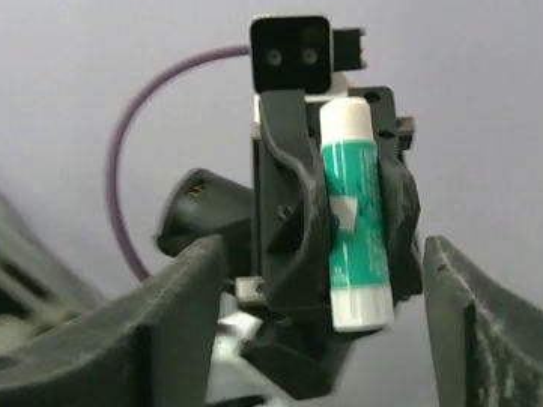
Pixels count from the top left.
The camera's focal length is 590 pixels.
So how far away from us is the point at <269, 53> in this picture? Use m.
The depth is 0.299 metres.

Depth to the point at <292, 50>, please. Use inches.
That's 11.8 inches.

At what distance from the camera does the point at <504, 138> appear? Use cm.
The camera is 69.3 centimetres from the point at <504, 138>.

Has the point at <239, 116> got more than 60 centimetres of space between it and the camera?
Yes.

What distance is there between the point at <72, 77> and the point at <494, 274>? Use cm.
About 59.0 centimetres, straight-line.

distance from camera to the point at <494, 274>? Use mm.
Close to 768 millimetres.

